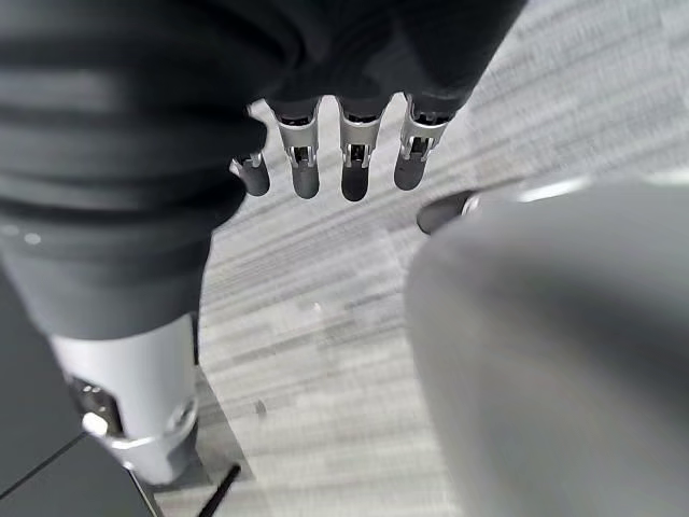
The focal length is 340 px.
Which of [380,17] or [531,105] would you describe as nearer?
[380,17]

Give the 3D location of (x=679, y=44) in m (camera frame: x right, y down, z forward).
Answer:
(0.472, -0.310, 0.442)

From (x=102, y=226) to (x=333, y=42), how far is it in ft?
0.181

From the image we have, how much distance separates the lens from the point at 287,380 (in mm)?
755

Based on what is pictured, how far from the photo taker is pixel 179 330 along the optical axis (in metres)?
0.070

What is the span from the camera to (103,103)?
0.153ft

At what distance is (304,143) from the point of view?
0.515 ft

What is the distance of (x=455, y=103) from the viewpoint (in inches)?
4.33

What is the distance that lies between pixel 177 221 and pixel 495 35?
7.7cm

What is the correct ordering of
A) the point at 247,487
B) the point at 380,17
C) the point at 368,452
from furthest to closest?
the point at 247,487 > the point at 368,452 > the point at 380,17

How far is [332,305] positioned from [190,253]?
616 mm

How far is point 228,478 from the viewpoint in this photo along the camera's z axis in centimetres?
82.1

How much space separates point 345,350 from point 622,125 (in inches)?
22.64

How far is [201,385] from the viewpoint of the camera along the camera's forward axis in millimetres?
827

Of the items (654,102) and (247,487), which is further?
(247,487)

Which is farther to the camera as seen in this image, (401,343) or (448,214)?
(401,343)

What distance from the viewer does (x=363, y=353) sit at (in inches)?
27.12

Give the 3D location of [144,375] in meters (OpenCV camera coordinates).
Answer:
(-0.035, 0.019, 0.065)

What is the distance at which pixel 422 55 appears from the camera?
74 millimetres

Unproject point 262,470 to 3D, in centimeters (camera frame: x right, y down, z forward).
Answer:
(-16.6, 48.4, 84.7)

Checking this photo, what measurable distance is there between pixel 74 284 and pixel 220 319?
2.423 ft

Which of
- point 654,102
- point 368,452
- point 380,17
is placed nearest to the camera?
point 380,17

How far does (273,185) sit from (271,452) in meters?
0.625
